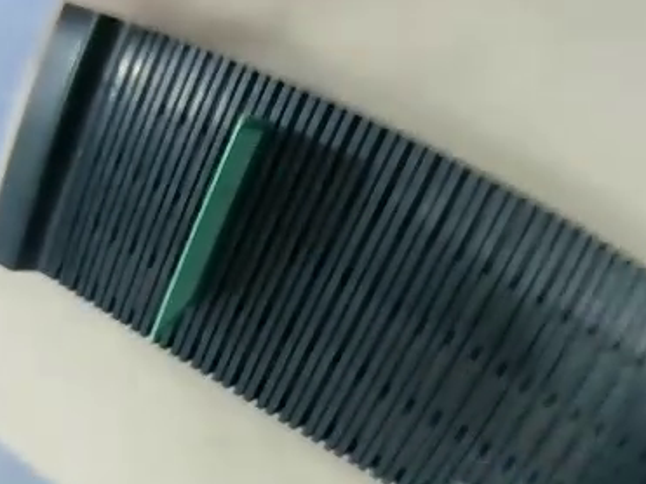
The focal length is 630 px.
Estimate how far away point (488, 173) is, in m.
0.32
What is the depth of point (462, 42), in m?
0.31
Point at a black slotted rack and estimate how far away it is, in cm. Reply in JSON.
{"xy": [403, 307], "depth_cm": 32.9}
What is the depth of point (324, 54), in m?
0.34
